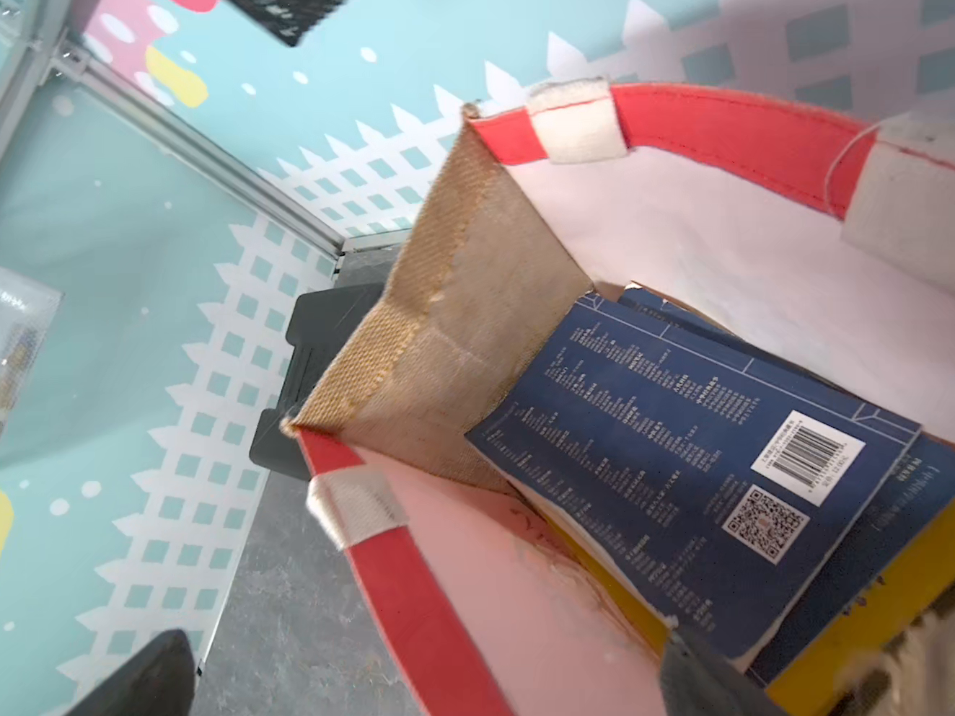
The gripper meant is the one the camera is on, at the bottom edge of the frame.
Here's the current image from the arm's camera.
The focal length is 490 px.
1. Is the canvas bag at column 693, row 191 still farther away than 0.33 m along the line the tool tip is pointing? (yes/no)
no
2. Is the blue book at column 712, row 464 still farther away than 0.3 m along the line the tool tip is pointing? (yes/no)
no
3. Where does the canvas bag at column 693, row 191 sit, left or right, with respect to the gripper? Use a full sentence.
The side of the gripper that the canvas bag at column 693, row 191 is on is the right.
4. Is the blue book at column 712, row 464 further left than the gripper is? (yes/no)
no
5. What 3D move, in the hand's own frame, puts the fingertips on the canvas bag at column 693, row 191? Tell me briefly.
Shift 0.108 m right, 0.068 m up and 0.155 m forward.
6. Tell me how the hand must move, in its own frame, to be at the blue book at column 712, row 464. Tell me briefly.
Shift 0.141 m right, 0.052 m down and 0.142 m forward.
